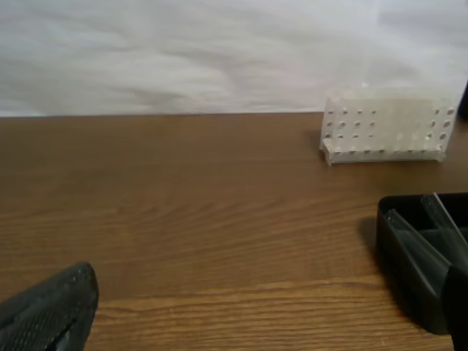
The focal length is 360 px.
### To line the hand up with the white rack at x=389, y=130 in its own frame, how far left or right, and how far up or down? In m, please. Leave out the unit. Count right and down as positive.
[+0.145, +0.115]

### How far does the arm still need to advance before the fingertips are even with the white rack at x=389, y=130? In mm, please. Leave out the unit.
392

